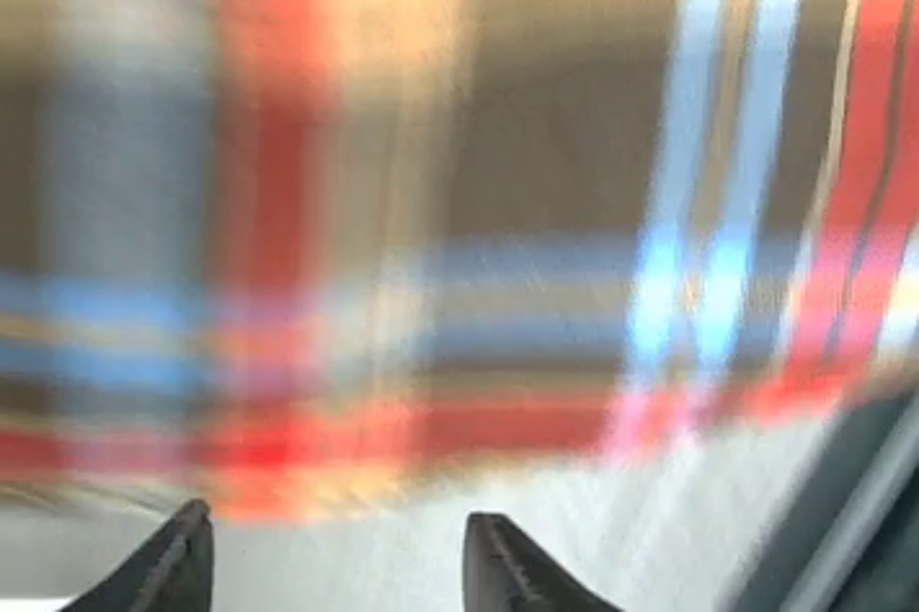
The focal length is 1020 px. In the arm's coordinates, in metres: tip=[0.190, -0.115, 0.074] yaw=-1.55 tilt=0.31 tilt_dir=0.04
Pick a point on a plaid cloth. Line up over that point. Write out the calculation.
Plaid cloth: pixel (282, 148)
Where the gripper would land: (350, 321)
Gap right in the picture: about -0.012 m
Gap up in the picture: about 0.035 m
Picture right, in the arm's axes = (cos(yaw), sin(yaw)) = (cos(-1.55), sin(-1.55)) = (0.021, -1.000)
Picture up, in the arm's axes = (-sin(yaw), cos(yaw)) = (1.000, 0.021)
Move = gap right * picture right + gap up * picture up = -0.012 * (0.021, -1.000) + 0.035 * (1.000, 0.021) = (0.035, 0.013) m
Goal = tip + move = (0.190, -0.115) + (0.035, 0.013) = (0.225, -0.102) m
Distance to move = sqrt(0.035^2 + 0.013^2) = 0.037 m
Lined up before moving (within 0.02 m)? 0.037 >= 0.02, so no
